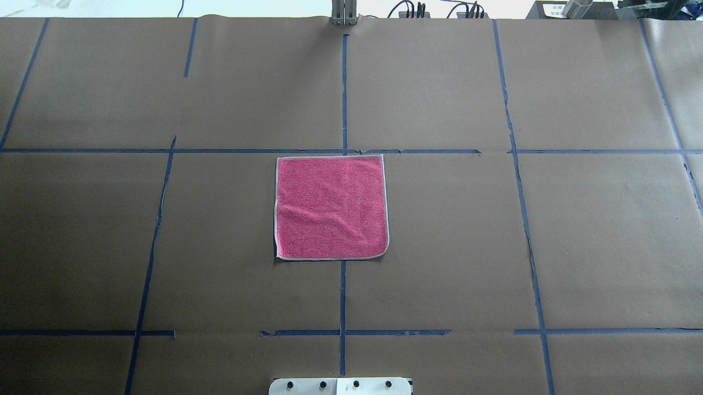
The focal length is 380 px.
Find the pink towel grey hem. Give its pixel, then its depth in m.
(327, 208), 0.846 m
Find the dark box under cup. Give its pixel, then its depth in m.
(567, 9), 1.087 m
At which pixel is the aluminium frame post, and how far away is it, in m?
(344, 12), 0.990 m
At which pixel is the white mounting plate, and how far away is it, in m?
(374, 386), 0.710 m
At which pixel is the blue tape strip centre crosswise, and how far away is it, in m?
(156, 151), 0.895 m
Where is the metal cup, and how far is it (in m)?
(573, 9), 1.075 m
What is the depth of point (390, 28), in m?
1.028
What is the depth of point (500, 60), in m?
0.992
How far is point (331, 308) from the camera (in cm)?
77.0
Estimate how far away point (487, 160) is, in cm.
89.3
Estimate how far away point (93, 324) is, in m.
0.756
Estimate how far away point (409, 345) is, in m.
0.751
